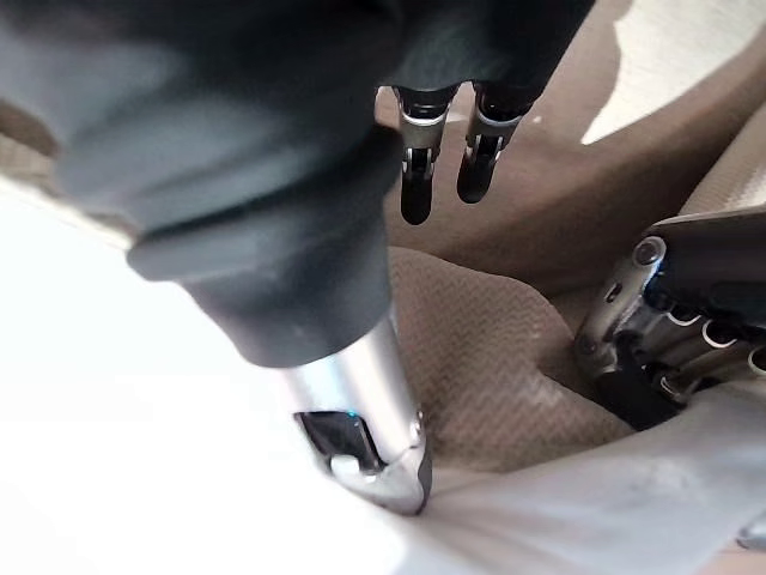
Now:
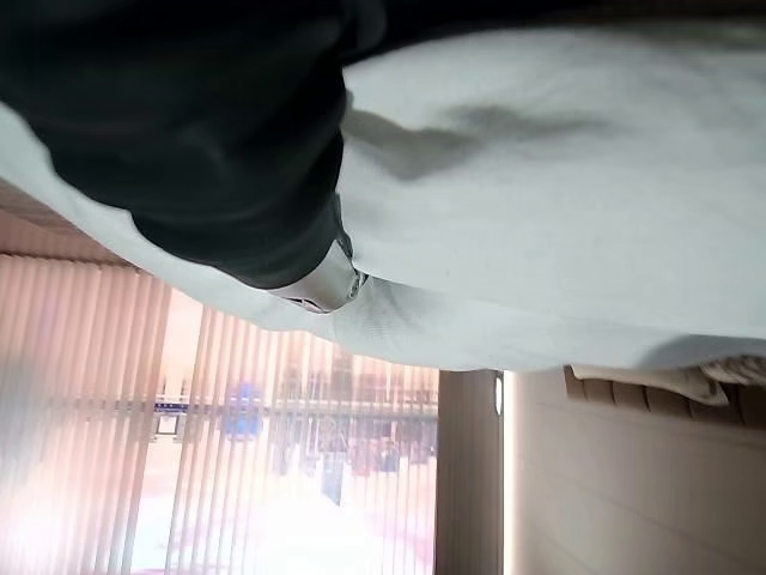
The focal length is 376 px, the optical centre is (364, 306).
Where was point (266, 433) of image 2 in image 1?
out of view
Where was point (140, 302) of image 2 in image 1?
out of view
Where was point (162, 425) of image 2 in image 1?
out of view
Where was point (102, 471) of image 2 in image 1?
out of view
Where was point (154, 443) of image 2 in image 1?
out of view
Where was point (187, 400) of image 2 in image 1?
out of view
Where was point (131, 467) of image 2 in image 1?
out of view
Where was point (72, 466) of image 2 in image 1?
out of view
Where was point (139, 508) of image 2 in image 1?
out of view
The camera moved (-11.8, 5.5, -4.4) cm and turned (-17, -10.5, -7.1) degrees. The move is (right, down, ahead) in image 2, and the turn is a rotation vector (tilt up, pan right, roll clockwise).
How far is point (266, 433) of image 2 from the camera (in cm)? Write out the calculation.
Same point in image 1: out of view, so can't triangulate
Estimated depth ≈ 177.0 cm
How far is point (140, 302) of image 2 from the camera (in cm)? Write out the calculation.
Same point in image 1: out of view, so can't triangulate
Estimated depth ≈ 174.0 cm
